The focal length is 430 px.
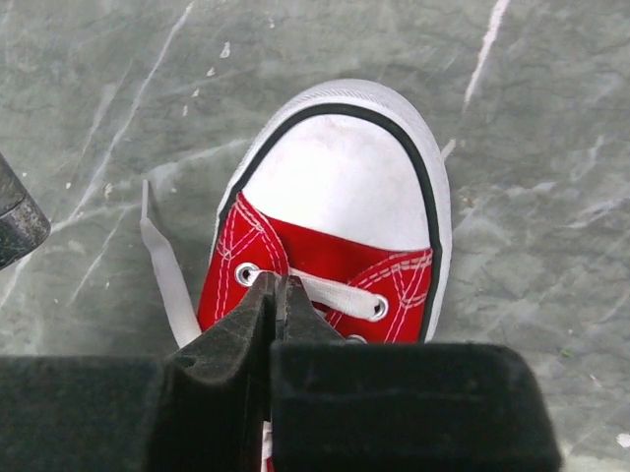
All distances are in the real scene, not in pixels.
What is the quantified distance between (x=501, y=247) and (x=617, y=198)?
1.87 inches

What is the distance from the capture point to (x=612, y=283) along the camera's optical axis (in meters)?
0.18

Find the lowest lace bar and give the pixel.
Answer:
(347, 297)

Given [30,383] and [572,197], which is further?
[572,197]

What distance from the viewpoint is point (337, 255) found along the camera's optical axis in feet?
0.47

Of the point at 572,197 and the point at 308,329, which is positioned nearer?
the point at 308,329

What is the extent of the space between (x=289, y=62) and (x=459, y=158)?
0.08 m

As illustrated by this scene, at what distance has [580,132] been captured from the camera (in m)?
0.17

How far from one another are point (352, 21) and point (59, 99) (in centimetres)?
13.4

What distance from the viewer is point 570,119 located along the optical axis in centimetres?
16.9

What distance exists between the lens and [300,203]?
0.14m

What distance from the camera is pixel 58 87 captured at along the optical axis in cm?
18.6

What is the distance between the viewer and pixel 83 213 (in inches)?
7.67

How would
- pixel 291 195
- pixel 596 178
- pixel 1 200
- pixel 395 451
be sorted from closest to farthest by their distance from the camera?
pixel 395 451
pixel 1 200
pixel 291 195
pixel 596 178

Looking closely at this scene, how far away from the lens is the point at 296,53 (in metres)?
0.17

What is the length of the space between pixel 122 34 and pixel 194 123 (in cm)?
4.9

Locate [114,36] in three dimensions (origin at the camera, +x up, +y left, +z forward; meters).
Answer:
(0.087, 0.087, 0.181)

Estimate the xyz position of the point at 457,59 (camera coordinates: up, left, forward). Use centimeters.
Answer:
(7.0, -5.6, 17.0)
